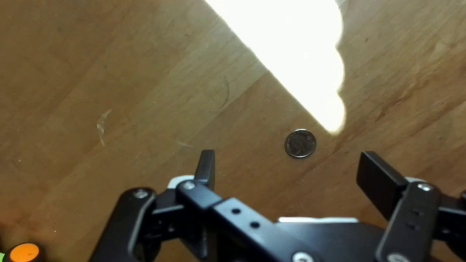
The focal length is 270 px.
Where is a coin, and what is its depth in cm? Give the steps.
Position in the image: (300, 143)
Endpoints: (284, 143), (316, 143)
Size in the image = 316 - 284 = 32 px
True size ≈ 2.5 cm
Depth = focal length · true size / size in the image = 270 · 2.5 / 32 = 21.1 cm
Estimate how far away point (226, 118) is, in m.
0.206
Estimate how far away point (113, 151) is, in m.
0.220
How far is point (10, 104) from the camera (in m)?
0.210
